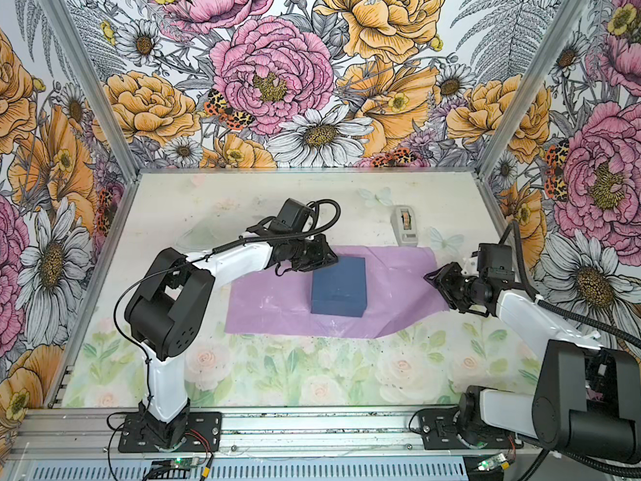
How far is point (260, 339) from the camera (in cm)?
87.8
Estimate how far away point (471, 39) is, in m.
0.956
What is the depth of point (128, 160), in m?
1.219
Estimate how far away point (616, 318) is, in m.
0.773
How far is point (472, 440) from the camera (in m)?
0.707
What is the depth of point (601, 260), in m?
0.813
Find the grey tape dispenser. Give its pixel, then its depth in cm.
(403, 216), 106.1 cm
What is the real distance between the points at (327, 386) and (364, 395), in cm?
8.0
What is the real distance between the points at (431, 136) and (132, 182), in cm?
101.6
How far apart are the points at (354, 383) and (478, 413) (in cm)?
25.4
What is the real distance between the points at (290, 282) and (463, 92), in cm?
73.7
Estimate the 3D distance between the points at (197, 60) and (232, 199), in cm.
41.5
